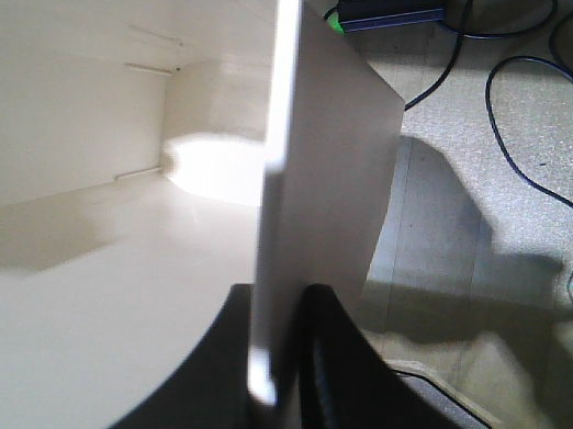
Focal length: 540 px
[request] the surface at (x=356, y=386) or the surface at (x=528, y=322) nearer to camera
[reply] The surface at (x=356, y=386)
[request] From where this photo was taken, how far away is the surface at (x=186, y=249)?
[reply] 39.8 cm
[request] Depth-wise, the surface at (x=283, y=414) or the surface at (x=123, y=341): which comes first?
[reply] The surface at (x=283, y=414)
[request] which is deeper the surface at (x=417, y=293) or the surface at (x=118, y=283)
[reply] The surface at (x=417, y=293)
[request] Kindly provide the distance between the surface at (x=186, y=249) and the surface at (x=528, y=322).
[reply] 65.3 cm
